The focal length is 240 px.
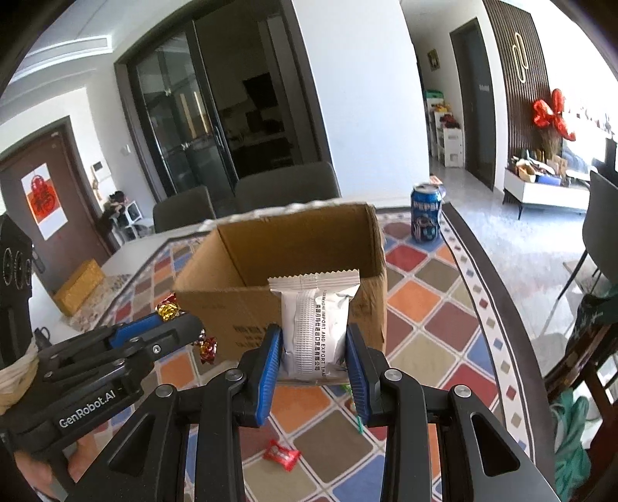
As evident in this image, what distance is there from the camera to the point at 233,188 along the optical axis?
5.533ft

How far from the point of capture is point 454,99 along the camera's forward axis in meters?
2.330

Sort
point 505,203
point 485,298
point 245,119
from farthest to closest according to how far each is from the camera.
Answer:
point 245,119, point 505,203, point 485,298

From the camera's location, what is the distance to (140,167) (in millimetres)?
1529

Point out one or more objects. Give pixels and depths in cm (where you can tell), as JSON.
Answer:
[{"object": "white snack packet", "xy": [314, 323], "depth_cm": 10.4}, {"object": "smaller cardboard box", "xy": [78, 286]}, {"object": "blue Pepsi can", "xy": [425, 212], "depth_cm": 40.1}]

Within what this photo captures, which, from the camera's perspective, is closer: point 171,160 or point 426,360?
point 426,360

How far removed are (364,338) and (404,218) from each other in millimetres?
401

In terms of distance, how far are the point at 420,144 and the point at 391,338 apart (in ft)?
4.314

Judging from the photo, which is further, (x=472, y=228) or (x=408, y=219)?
(x=472, y=228)

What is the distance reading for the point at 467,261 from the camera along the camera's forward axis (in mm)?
372

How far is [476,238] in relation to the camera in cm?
40.8

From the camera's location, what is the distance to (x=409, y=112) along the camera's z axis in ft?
3.508

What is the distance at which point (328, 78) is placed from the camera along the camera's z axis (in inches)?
39.99

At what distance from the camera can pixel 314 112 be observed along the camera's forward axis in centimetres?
115.6

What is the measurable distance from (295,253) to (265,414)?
0.296 meters

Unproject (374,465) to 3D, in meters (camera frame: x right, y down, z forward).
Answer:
(0.063, 0.204, 0.174)

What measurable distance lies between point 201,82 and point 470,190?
110.40 inches

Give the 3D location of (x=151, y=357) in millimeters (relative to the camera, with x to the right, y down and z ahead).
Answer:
(-83, 47, 96)
